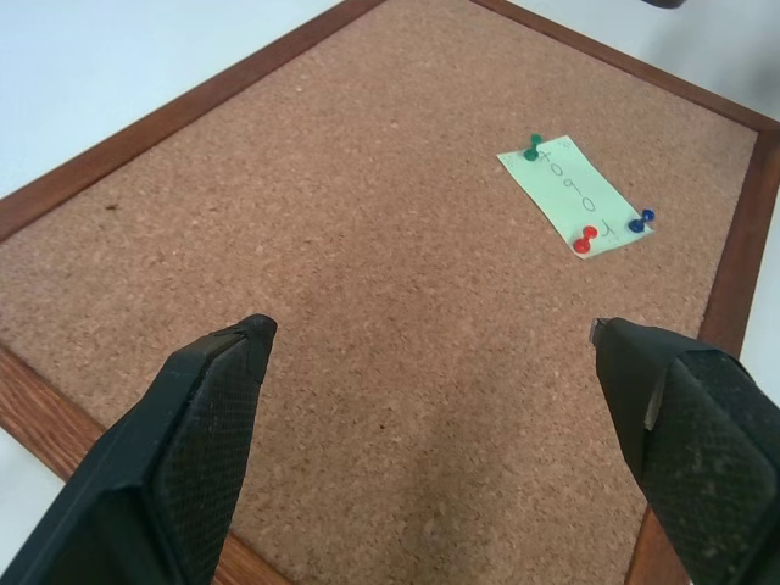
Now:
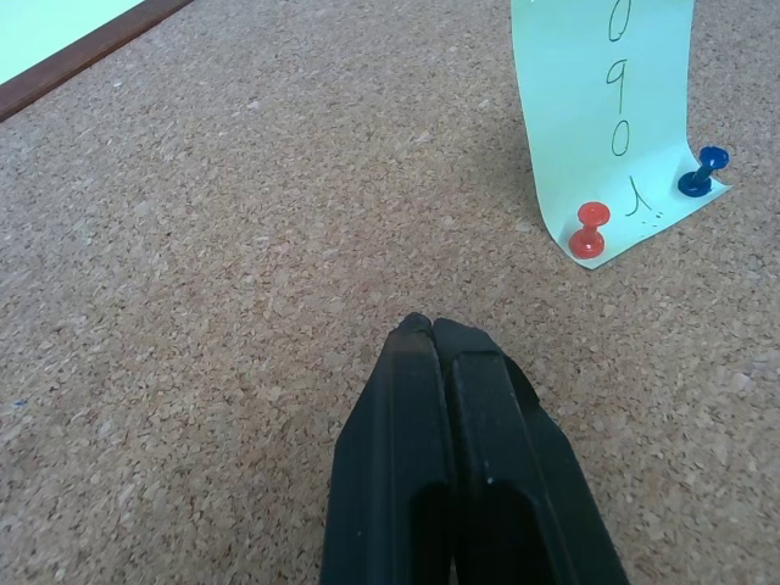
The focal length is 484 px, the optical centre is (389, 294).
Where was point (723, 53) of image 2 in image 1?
[663, 152]
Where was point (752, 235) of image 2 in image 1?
[658, 257]
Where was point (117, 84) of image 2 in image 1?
[299, 89]
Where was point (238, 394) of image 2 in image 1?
[413, 289]
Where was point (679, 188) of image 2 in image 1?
[628, 226]
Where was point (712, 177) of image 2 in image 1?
[645, 224]
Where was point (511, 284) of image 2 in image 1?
[543, 259]
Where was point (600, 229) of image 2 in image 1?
[590, 240]
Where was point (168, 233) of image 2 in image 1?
[358, 198]
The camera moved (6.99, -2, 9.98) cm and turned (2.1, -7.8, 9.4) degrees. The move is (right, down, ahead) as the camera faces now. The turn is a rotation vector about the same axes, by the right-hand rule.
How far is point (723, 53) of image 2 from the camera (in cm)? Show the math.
Match in image 1: (663, 152)
Lens distortion: small
Corrected for the turn = (663, 152) rotated by (-2.1, 7.8, -9.4) degrees = (725, 108)
Disparity in y = 108 − 53 = 55 px
Pixels from centre = 108 − 294 = -186 px
Depth = (focal length × move down − pixels from centre × move ahead) / disparity = (484 × (-2) − (-186) × 9.98) / 55 = (-968 − (-1856.28)) / 55 = 888.28 / 55 = 16.2 cm
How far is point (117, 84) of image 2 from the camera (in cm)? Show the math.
Match in image 1: (299, 89)
Lens distortion: small
Corrected for the turn = (299, 89) rotated by (-2.1, 7.8, -9.4) degrees = (337, 125)
Disparity in x = 337 − 117 = 220 px
Pixels from centre = 337 − 389 = -52 px
Depth = (focal length × move right − pixels from centre × move ahead) / disparity = (484 × 6.99 − (-52) × 9.98) / 220 = (3383.16 − (-518.96)) / 220 = 3902.12 / 220 = 17.7 cm
